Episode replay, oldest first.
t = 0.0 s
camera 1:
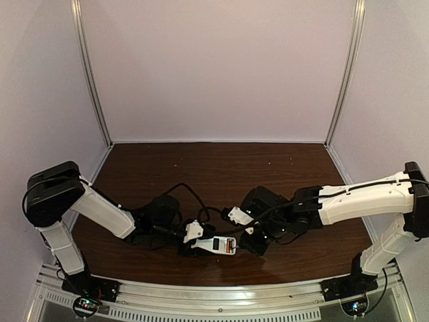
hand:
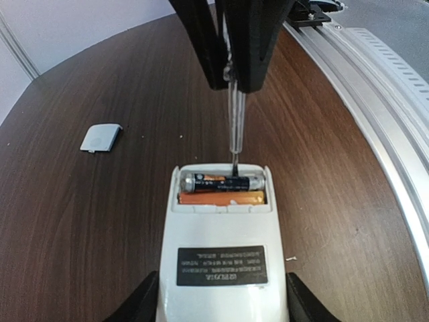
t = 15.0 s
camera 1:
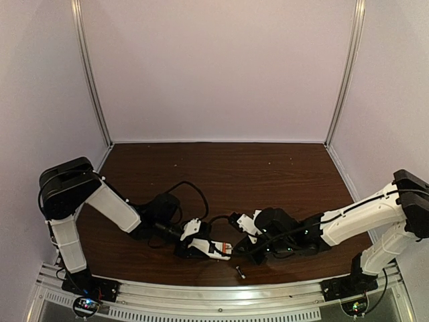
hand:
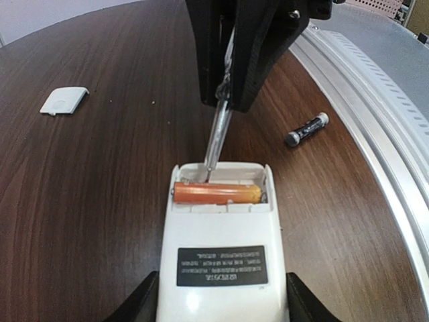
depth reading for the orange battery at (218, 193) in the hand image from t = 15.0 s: 10.7 cm
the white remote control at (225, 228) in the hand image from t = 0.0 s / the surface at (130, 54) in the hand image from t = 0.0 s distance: 37.8 cm
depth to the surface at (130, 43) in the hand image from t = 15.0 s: 25.2 cm
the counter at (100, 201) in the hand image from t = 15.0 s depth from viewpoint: 12.4 cm
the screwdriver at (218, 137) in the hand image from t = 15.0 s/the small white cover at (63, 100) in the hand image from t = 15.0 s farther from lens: the small white cover
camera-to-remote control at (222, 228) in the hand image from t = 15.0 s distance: 9.6 cm
